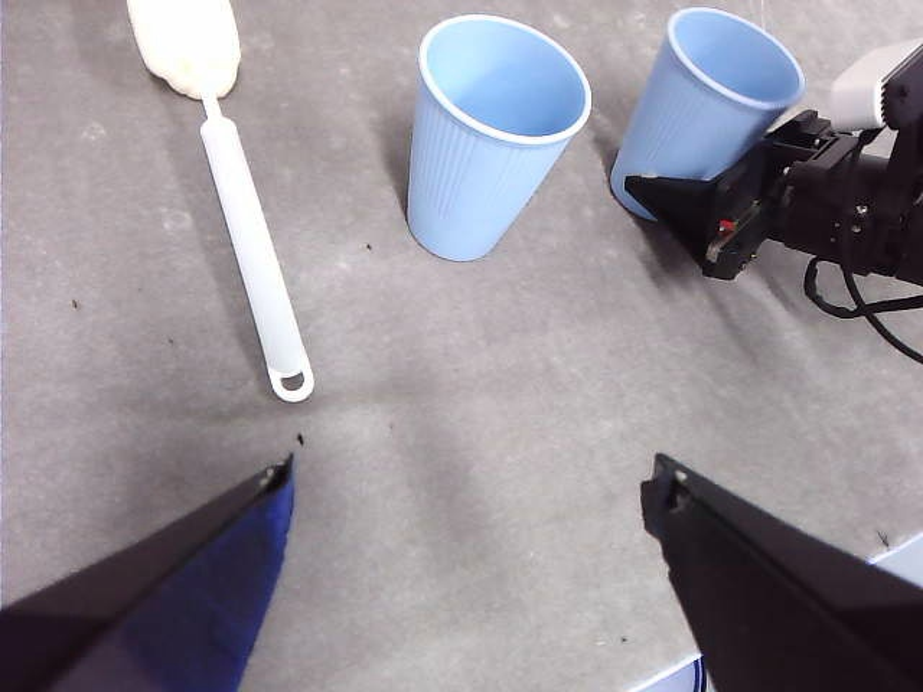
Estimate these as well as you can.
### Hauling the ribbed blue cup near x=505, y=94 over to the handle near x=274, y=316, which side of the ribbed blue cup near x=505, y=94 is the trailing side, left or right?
right

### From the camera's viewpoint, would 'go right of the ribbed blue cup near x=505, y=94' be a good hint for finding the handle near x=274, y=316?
no

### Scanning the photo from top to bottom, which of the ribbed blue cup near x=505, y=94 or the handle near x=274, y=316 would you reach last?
the handle

